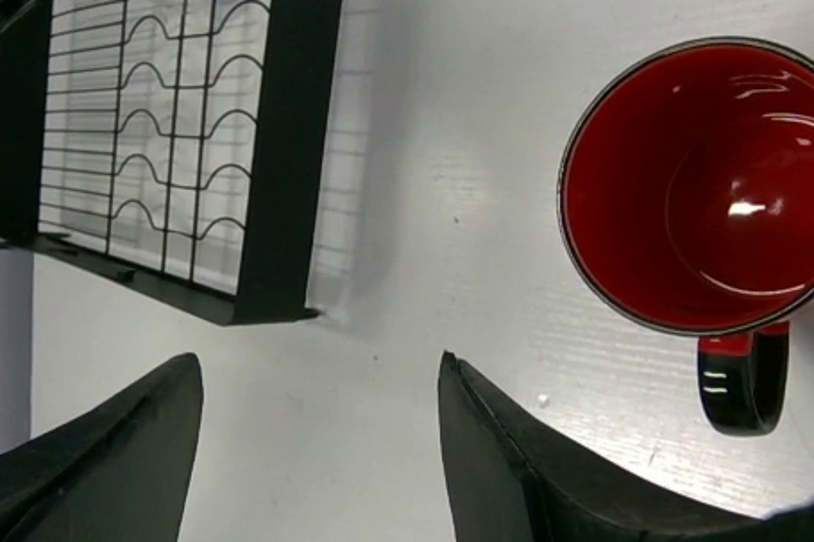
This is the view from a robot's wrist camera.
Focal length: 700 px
Against the dish rack seen at <161, 120>, in depth from the camera, the red mug seen at <727, 190> is closer.
If the robot picked up the dish rack seen at <161, 120>, it would carry it to the red mug seen at <727, 190> by moving it to the right in the frame.
